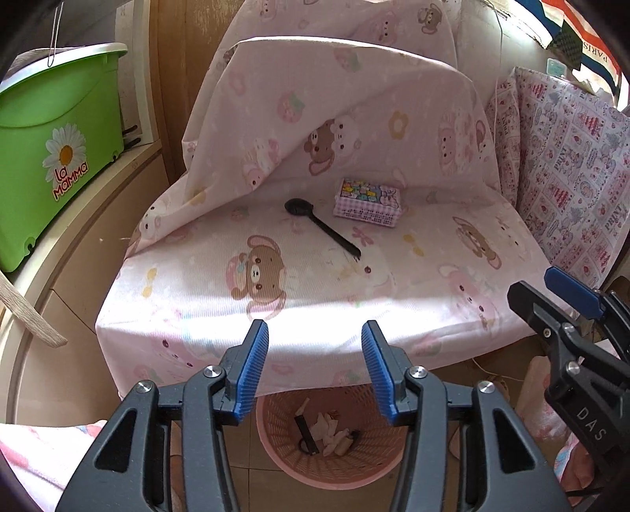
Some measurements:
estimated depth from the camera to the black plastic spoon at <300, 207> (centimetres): 27.2
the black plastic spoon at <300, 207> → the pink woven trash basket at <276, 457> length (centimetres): 32.9
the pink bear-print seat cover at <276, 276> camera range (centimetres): 20.4
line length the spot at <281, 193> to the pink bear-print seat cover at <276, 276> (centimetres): 12.5
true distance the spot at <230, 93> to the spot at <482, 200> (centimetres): 40.6
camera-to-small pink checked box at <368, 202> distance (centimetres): 24.6
